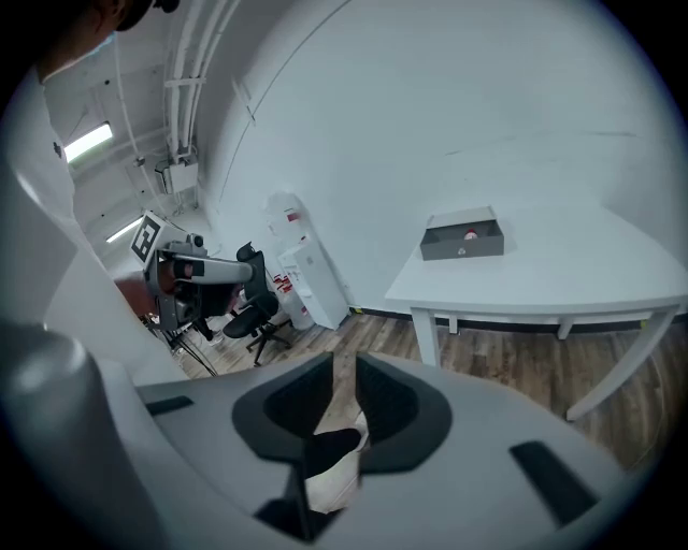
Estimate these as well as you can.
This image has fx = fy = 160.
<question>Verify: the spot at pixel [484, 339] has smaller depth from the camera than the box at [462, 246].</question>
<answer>no</answer>
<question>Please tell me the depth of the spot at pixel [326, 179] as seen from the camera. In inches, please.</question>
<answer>36.8 in</answer>
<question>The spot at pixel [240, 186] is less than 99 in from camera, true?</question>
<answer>yes</answer>
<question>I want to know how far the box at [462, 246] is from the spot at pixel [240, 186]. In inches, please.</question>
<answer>82.1 in</answer>
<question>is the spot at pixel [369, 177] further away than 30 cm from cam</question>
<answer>yes</answer>
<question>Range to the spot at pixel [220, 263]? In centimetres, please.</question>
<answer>15.6 cm</answer>
